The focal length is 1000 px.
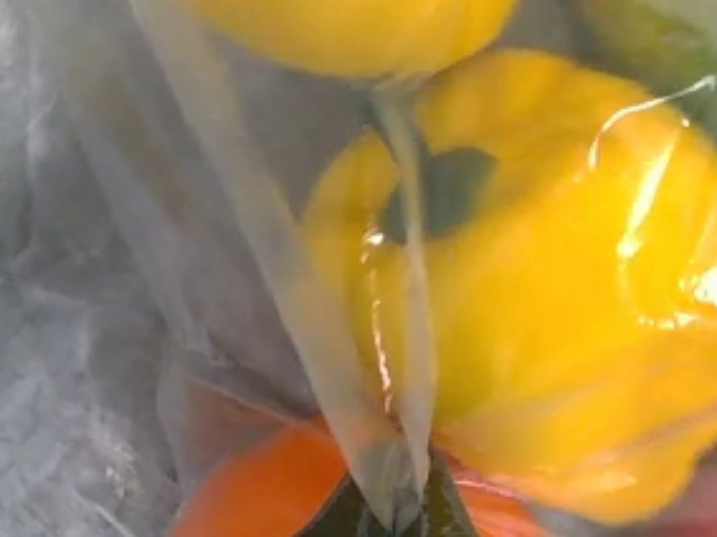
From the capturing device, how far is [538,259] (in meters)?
0.139

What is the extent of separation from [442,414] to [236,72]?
2.91 inches

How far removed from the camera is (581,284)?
0.139m

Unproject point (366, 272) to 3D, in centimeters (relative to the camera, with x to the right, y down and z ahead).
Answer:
(0.1, 0.1, 14.5)

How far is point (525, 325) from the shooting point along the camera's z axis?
139mm

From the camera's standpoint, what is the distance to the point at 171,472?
21.0cm

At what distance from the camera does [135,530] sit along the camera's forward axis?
211 mm

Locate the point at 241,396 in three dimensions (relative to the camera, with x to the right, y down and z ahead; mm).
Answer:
(-23, 26, 203)

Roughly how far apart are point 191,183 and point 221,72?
23 mm

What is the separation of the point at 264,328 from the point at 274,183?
0.030 metres

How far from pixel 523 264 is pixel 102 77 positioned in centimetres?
9.1

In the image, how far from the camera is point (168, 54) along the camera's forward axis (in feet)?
0.610

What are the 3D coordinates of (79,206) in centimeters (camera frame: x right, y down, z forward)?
(-5.2, -1.1, 19.2)

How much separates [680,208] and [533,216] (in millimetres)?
22

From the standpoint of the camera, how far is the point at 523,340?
0.139m

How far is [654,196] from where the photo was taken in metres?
0.141

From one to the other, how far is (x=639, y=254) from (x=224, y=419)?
0.326 ft

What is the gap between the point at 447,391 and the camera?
0.143m
